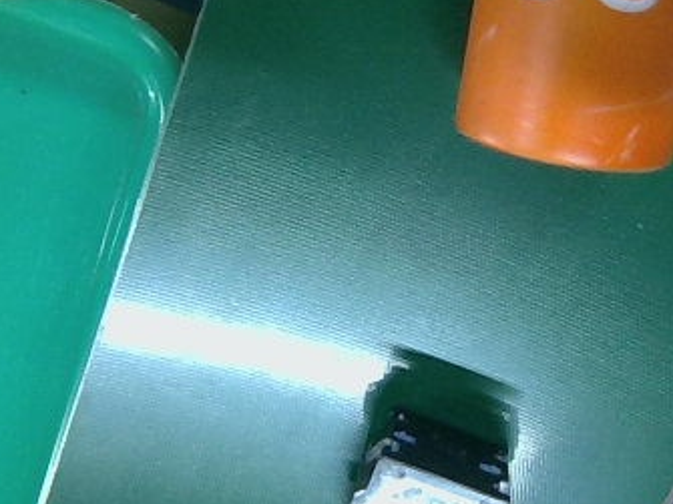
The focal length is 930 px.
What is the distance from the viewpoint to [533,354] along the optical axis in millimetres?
227

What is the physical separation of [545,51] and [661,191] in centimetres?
6.4

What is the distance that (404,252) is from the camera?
0.22 meters

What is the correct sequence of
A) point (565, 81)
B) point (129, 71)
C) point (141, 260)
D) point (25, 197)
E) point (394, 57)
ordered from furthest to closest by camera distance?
point (25, 197)
point (129, 71)
point (141, 260)
point (394, 57)
point (565, 81)

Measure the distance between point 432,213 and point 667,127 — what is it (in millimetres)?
66

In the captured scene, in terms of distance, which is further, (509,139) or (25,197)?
(25,197)

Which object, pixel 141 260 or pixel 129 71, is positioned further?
pixel 129 71

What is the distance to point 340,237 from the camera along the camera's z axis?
0.736 feet

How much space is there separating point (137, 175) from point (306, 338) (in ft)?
0.26

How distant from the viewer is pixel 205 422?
0.24 meters

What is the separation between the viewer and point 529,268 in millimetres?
220

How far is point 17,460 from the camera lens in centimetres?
33.3

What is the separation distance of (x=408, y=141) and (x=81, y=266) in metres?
0.14

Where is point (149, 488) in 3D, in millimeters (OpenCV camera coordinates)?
(-48, 62, 252)

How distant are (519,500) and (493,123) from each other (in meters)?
0.11

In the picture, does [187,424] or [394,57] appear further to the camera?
[187,424]

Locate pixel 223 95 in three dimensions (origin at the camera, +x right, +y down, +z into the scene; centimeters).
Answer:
(-2.5, -3.6, 21.7)

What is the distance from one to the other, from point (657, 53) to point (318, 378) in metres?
0.12

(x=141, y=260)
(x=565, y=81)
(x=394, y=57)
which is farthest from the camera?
(x=141, y=260)

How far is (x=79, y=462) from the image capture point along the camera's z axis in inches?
9.92

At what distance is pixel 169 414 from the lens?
0.802ft

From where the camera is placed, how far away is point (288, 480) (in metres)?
0.25

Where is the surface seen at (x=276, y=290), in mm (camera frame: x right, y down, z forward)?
(-14, 9, 230)
